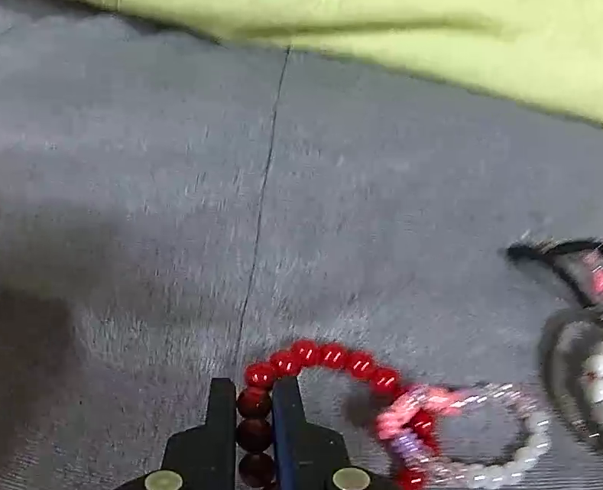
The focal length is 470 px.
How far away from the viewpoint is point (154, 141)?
20.9 centimetres

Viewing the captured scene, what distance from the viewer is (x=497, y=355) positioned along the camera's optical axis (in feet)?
0.523

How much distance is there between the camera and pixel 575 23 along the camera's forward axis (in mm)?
302

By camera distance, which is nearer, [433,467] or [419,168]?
[433,467]

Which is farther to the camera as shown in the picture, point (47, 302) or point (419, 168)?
point (419, 168)

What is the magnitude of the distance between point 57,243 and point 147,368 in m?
0.065

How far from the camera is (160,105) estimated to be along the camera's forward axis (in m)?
0.227

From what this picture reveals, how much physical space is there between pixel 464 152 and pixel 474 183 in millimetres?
25

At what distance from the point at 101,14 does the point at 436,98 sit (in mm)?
234

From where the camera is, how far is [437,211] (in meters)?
0.204

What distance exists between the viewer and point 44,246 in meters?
0.162

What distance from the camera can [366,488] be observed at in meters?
0.076

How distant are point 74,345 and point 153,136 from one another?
0.111m

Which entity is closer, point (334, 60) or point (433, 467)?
point (433, 467)

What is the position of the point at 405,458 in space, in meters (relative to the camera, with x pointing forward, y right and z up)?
(0.129, 0.033, -0.063)

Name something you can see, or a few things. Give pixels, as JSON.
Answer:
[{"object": "black band", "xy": [576, 267]}, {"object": "red bead bracelet", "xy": [324, 362]}]

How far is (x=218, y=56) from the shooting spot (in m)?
0.269

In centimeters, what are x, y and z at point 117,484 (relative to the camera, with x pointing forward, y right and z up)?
(11.3, -5.1, -6.8)
